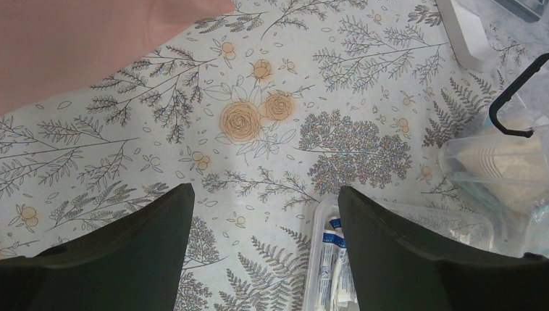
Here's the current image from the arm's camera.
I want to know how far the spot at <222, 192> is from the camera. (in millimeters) 290 millimeters, roughly.
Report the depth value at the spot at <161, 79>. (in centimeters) Approximately 27.9 centimeters.
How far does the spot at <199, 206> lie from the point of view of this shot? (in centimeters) It's roughly 28.4 centimeters from the lens.
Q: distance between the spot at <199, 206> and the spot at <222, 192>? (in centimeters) They're about 2.5 centimeters apart.
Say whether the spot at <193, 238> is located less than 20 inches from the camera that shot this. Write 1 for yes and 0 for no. 1
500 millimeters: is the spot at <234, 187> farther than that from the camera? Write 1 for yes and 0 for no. 0
